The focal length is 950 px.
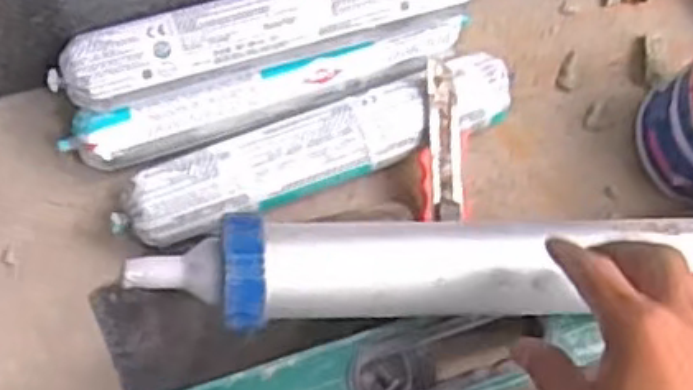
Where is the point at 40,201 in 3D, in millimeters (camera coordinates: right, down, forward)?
(-204, 4, 612)

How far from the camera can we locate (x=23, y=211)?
2.001ft

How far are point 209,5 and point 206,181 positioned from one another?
11.1 cm

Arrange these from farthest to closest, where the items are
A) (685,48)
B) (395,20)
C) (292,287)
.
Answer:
(685,48) > (395,20) > (292,287)

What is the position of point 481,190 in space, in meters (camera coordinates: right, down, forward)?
(0.092, -0.004, 0.668)

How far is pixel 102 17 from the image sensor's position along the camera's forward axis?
0.57 meters

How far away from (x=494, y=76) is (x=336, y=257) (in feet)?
0.64

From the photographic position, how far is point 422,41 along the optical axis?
644 millimetres

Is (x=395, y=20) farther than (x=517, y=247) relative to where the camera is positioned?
Yes

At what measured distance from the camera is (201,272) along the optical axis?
51.3 centimetres

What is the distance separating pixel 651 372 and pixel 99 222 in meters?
0.36

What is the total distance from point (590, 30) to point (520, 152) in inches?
4.41

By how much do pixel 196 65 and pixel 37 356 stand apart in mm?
211

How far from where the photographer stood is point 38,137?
2.036 ft

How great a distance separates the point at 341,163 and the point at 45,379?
23.3 cm

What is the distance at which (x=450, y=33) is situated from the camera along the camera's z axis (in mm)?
649

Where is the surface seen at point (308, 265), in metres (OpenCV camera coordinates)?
(-0.021, 0.039, 0.518)

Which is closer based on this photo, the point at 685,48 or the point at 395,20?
the point at 395,20

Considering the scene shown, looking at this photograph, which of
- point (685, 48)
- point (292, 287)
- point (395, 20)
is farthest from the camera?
point (685, 48)

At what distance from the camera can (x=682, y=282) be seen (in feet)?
1.50

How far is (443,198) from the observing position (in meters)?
0.62

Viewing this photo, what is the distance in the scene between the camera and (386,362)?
576 millimetres
